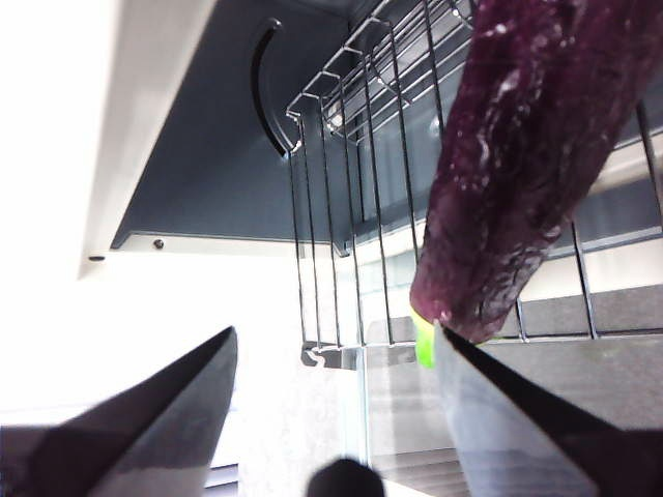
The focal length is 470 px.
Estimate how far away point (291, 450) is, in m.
0.471
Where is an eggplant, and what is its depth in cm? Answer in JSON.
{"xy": [528, 154], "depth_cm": 11.2}
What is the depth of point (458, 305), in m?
0.140
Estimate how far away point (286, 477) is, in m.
0.480
